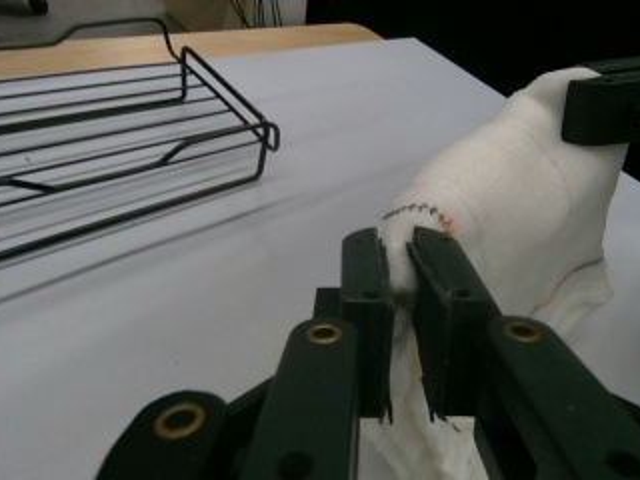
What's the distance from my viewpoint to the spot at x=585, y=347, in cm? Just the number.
24.8
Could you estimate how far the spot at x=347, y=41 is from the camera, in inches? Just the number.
22.0
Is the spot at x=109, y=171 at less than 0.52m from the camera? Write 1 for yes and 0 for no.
1
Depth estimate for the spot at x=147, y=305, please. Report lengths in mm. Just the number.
220
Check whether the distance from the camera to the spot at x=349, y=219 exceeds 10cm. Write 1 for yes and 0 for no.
1
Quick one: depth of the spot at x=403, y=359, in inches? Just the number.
3.9
